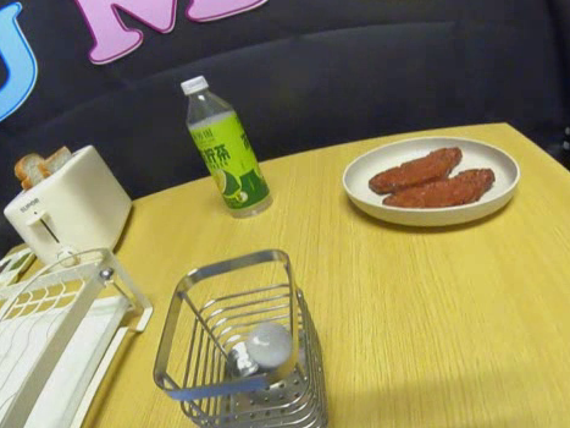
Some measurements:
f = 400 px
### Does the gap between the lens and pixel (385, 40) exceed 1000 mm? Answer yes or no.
no

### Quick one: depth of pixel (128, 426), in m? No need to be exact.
roughly 0.26 m

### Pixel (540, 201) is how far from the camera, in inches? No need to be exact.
roughly 14 in

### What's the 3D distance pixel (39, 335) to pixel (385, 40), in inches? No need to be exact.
roughly 30 in

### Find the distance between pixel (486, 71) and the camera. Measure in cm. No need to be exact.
roughly 67 cm

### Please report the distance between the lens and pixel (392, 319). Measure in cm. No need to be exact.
roughly 28 cm

